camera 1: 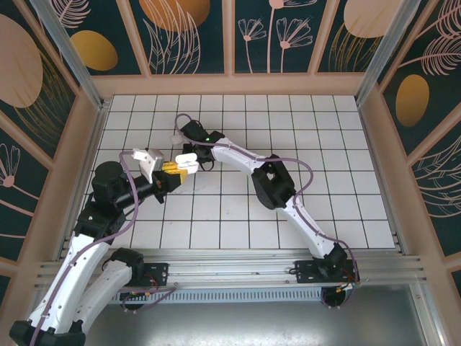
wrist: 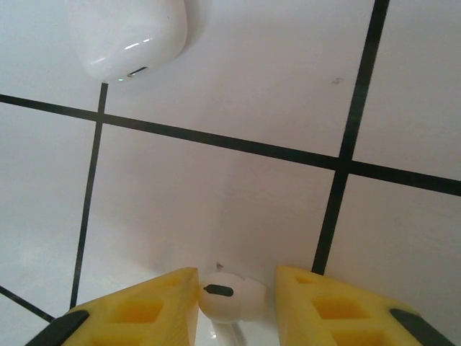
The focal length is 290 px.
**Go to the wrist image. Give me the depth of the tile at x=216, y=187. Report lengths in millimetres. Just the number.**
101

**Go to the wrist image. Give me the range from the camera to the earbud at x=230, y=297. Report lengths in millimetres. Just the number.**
89

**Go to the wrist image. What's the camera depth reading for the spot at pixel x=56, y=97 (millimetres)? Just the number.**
131

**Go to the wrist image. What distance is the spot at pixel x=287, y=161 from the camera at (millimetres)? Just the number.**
91

